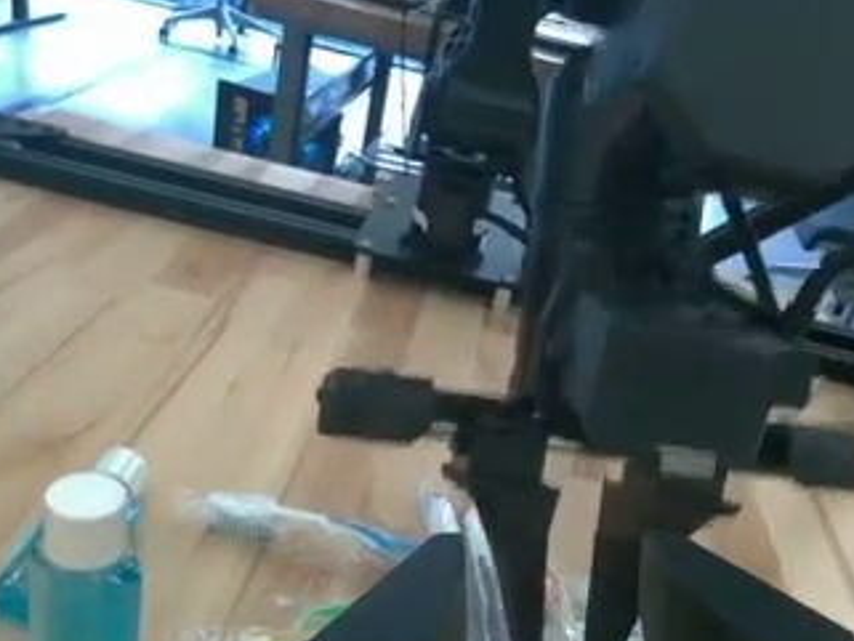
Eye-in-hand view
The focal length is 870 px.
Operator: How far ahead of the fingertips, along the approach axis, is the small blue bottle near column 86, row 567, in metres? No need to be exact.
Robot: 0.13 metres.
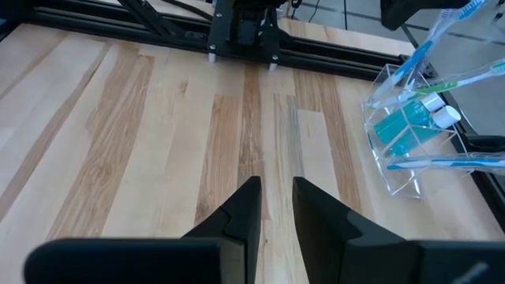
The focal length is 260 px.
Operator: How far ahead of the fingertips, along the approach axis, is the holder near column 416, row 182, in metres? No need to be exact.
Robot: 0.22 metres.
